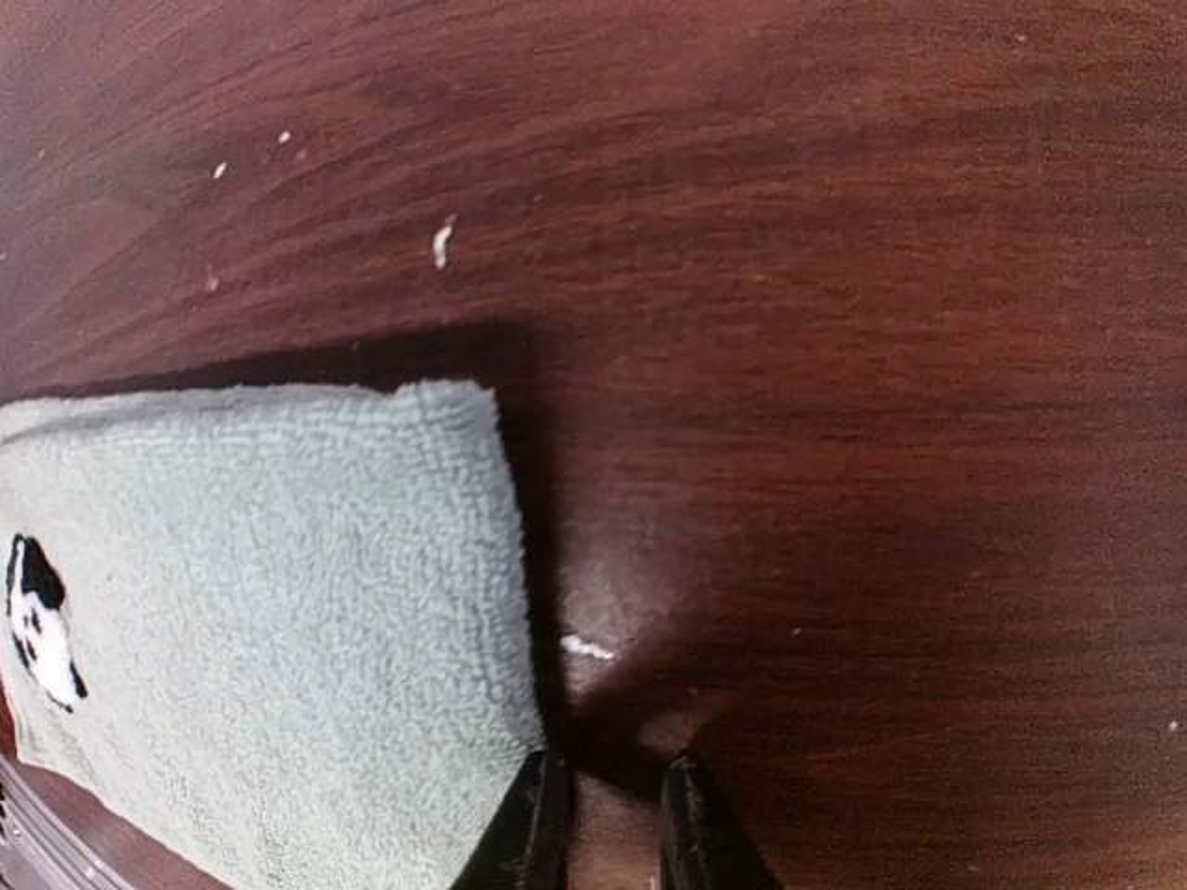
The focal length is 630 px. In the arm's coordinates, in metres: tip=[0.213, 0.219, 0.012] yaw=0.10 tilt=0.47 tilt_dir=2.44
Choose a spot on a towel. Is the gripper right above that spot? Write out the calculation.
Towel: pixel (266, 648)
Going straight down, the gripper lands at: (622, 764)
Error right in the image ≈ -0.066 m
Error up in the image ≈ 0.015 m
Image right, in the arm's axes = (cos(yaw), sin(yaw)) = (cos(0.10), sin(0.10)) = (0.995, 0.100)
Image up, in the arm's axes = (-sin(yaw), cos(yaw)) = (-0.100, 0.995)
Move = error right × image right + error up × image up = -0.066 × (0.995, 0.100) + 0.015 × (-0.100, 0.995) = (-0.067, 0.008) m
Target = tip + move = (0.213, 0.219) + (-0.067, 0.008) = (0.146, 0.227) m
Length of the move = √((-0.067)² + 0.008²) = 0.067 m
Lined up (within 0.02 m)? 0.067 ≥ 0.02, so no
